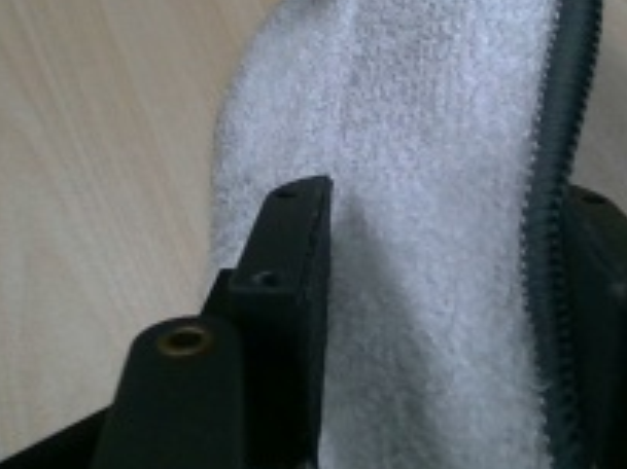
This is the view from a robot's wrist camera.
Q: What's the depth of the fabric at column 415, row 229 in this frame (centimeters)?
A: 10.0 cm.
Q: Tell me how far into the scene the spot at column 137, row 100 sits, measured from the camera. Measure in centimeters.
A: 18.1 cm.
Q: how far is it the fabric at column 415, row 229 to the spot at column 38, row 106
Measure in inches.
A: 5.1 in.
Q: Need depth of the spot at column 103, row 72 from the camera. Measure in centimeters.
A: 18.6 cm.
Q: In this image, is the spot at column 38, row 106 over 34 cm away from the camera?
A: No.
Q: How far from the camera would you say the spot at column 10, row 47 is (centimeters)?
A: 19.6 cm.
